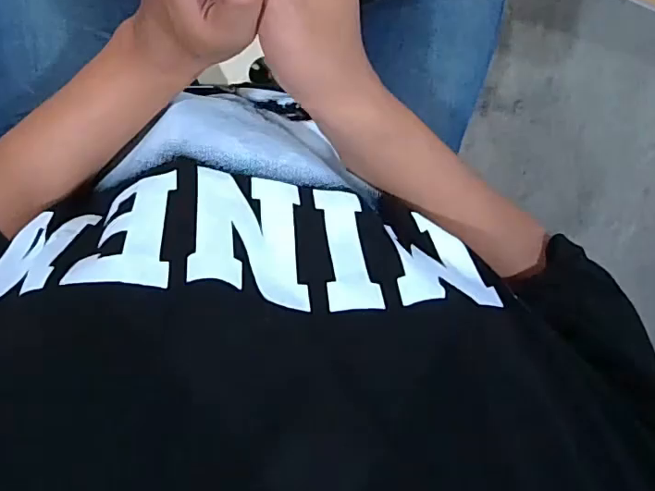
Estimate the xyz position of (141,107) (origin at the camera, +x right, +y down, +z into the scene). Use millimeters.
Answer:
(-110, -81, 318)

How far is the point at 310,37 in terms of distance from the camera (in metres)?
0.27

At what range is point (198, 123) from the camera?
12.78 inches

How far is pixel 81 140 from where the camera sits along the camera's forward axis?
1.025ft

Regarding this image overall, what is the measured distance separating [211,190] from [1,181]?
146 mm

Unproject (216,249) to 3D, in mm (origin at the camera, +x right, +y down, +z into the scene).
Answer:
(-49, 2, 248)

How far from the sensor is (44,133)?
0.31m

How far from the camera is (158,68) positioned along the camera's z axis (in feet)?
1.01

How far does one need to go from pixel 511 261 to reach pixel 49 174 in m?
0.31

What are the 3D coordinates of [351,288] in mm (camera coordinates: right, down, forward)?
(12, 21, 269)

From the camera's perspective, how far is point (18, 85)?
0.43m

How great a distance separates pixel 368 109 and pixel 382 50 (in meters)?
0.27

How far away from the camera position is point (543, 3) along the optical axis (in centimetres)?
134.1

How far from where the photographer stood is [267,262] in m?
0.26

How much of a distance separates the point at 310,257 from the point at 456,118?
388mm

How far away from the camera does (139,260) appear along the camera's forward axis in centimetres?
23.9

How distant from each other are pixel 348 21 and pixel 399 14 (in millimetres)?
302
